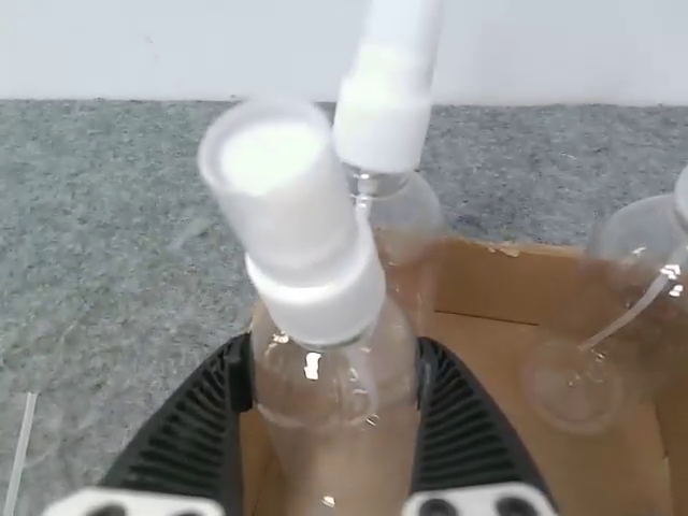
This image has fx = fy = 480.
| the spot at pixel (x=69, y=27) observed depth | 30.2 centimetres. |
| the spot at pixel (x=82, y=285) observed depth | 24.3 centimetres. |
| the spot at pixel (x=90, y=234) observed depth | 26.2 centimetres. |
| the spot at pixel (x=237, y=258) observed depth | 24.7 centimetres. |
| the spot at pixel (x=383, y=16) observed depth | 9.9 centimetres. |
